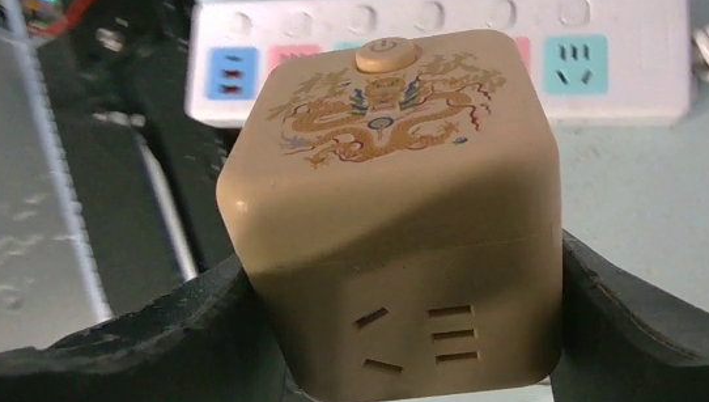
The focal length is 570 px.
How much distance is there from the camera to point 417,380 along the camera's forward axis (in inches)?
4.39

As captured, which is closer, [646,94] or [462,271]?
[462,271]

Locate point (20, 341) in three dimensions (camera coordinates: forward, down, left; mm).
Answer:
(431, 98, 234)

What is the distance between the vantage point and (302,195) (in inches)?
3.44

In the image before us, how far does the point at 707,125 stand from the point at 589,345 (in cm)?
27.0

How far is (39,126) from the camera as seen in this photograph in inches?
17.36

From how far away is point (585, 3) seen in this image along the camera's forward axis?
0.971 feet

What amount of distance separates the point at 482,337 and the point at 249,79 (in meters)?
0.290

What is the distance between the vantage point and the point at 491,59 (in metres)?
0.107

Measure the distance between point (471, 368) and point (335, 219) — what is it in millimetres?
44

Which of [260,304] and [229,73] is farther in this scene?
[229,73]

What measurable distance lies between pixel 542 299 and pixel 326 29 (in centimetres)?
28.1

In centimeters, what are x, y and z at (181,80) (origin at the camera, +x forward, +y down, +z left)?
(40.7, -8.5, 12.1)

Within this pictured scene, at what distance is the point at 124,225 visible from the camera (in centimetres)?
41.1

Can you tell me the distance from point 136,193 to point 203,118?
8.1 centimetres

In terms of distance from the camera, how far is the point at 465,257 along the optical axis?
0.301ft

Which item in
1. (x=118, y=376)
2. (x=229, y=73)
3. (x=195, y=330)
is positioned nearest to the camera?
(x=118, y=376)

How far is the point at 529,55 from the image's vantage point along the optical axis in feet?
0.999

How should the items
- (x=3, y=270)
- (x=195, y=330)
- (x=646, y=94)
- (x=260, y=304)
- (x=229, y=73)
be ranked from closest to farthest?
(x=195, y=330) < (x=260, y=304) < (x=646, y=94) < (x=229, y=73) < (x=3, y=270)

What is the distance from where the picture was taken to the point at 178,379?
0.267ft

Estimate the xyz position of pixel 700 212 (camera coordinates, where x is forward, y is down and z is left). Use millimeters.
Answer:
(298, 7, -195)

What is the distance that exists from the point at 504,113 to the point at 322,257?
0.124 ft

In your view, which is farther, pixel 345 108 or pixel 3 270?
pixel 3 270
